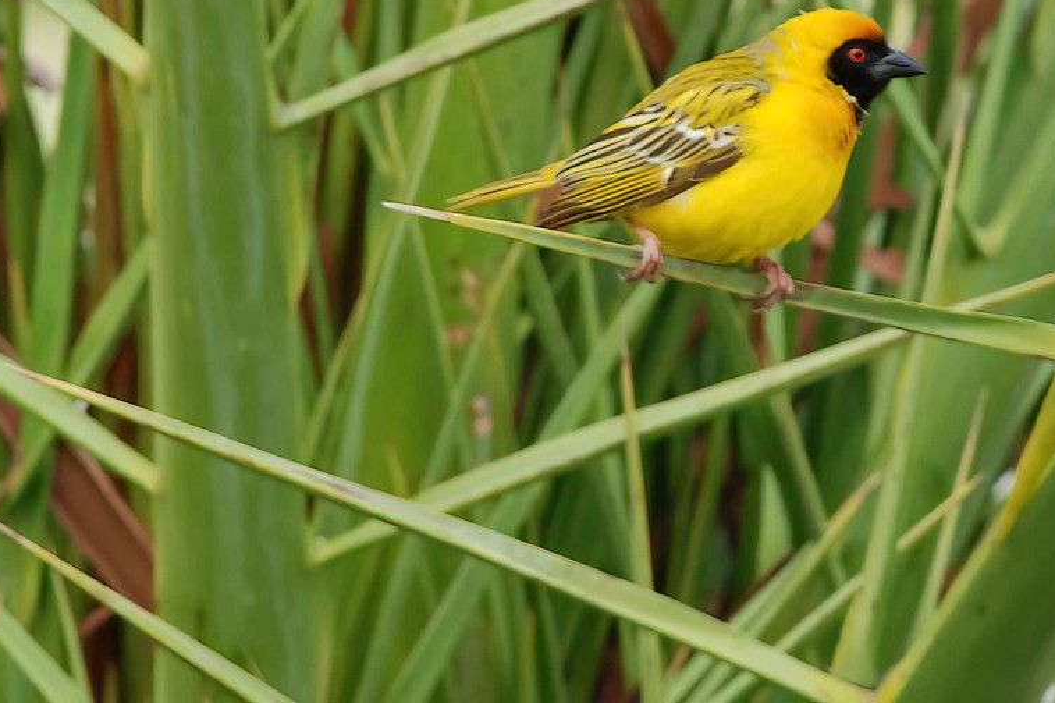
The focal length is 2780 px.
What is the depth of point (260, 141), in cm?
70.7
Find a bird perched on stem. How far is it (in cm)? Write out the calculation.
Pixel: (727, 151)
Endpoints: (448, 208), (913, 60)
Size in pixels = √((913 − 448)² + (208 − 60)²) = 488 px
Actual size ≈ 13.4 cm
Distance = focal length × actual size / size in pixels = 2780 × 13.4 / 488 = 76.3 cm
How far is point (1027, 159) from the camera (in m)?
0.875
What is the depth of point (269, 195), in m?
0.716
